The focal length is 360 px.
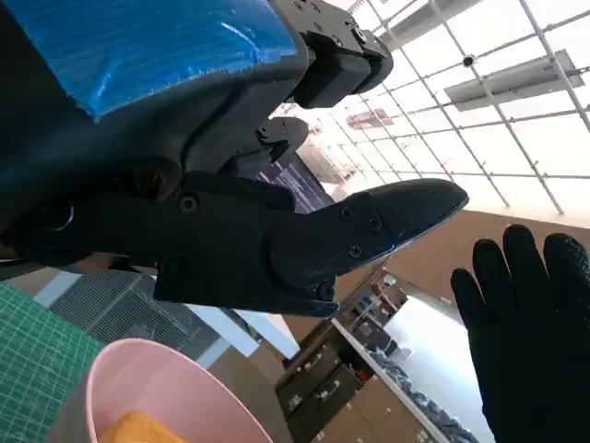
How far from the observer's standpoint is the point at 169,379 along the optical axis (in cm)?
29.7

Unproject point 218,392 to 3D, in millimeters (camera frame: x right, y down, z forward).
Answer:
(-66, 149, 318)

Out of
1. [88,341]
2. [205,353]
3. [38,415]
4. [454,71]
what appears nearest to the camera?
[38,415]

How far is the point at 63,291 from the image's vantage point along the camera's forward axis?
1.177m

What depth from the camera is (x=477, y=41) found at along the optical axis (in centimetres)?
260.5

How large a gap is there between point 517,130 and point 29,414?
3337 millimetres

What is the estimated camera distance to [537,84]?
2.458 meters

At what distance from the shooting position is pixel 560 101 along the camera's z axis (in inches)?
95.02

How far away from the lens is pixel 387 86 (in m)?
3.676

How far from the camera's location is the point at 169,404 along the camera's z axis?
0.300m

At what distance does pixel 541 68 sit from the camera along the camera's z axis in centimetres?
236.0

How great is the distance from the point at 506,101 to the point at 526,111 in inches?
6.36

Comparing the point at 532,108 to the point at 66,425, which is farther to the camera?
the point at 532,108

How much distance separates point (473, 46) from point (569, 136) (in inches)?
36.77

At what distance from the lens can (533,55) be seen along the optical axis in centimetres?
236.5

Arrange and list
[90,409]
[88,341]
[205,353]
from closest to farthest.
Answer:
1. [90,409]
2. [88,341]
3. [205,353]

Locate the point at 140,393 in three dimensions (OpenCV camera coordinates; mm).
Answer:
(-120, 133, 281)

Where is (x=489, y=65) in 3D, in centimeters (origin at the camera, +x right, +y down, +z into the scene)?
(145.5, -117.9, 265.8)

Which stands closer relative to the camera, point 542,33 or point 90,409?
point 90,409

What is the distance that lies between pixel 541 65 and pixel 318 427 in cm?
278.7

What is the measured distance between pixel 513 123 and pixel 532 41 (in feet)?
2.150

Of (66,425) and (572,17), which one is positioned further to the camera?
(572,17)

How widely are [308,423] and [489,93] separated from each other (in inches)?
108.82
